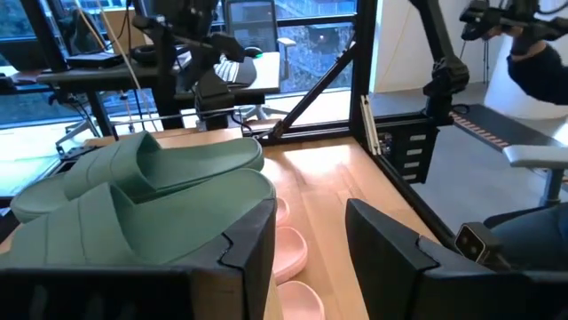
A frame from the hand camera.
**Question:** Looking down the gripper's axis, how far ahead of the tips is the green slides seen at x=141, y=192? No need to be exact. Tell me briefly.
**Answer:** 7 in more.

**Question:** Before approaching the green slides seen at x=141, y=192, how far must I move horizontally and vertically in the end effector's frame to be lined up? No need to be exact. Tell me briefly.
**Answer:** Move the gripper 6 in left and 3 in down.

